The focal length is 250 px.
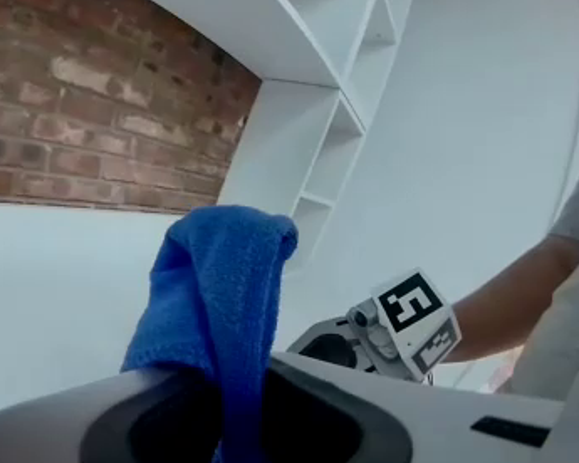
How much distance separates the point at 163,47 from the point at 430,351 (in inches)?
27.19

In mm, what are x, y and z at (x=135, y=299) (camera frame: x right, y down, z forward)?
(-244, 112, 350)

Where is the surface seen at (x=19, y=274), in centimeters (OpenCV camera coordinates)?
(-39.6, 6.7, 24.3)

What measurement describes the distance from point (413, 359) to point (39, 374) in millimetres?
371

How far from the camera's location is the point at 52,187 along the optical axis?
0.363 m

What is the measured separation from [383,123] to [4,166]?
1249 millimetres

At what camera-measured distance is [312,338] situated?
291 millimetres

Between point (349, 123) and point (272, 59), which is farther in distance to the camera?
point (349, 123)

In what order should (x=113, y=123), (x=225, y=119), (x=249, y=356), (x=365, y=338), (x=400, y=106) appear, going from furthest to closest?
(x=400, y=106) > (x=225, y=119) > (x=113, y=123) > (x=365, y=338) > (x=249, y=356)

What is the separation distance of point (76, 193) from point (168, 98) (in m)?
0.308

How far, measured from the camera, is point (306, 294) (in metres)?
1.073

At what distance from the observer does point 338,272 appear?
1106 millimetres

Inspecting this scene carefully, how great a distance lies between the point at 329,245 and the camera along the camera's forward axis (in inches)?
44.10

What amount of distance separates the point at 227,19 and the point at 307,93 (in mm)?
259

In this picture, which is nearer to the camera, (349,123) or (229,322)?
(229,322)

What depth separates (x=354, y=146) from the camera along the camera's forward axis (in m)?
0.794

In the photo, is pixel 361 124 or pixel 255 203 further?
pixel 361 124

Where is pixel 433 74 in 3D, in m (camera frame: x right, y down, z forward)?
(0.648, -0.661, 0.962)

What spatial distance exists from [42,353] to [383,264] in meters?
1.080

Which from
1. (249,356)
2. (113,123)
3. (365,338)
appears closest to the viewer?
(249,356)

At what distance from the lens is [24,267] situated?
259 mm

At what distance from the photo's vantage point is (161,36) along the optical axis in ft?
1.374

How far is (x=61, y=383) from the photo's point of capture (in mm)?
167
